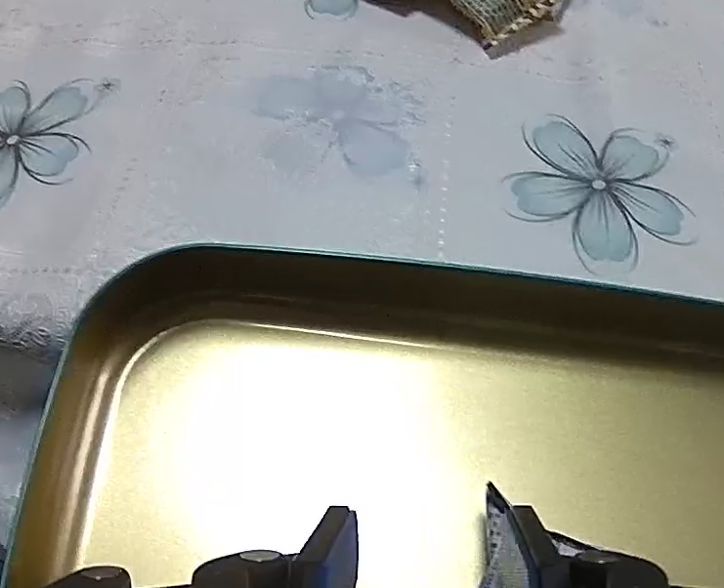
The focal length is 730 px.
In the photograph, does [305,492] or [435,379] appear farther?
[435,379]

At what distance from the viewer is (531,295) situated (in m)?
0.219

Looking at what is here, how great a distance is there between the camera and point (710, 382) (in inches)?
9.01

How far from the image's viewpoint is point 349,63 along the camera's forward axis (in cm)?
31.9

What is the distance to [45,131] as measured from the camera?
0.296m

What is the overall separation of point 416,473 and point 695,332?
0.102 meters

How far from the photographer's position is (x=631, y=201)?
27.8cm

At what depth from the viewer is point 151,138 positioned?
293 millimetres

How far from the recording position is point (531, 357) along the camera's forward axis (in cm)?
23.3

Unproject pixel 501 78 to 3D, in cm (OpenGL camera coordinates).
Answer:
(6.1, 9.8, -31.6)

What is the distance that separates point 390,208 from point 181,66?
0.126 m

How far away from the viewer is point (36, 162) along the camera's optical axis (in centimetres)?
28.6

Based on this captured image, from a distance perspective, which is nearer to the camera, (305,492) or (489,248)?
(305,492)

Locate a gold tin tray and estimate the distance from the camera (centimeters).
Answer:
(391,399), 22.6 centimeters

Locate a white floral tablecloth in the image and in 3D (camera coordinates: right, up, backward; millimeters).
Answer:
[331,126], at (-13, 69, -296)

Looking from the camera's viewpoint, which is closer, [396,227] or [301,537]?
[301,537]

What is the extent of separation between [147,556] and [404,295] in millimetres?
111

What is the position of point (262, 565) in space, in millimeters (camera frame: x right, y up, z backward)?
(-16, -41, -105)

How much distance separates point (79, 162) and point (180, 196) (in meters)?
0.052
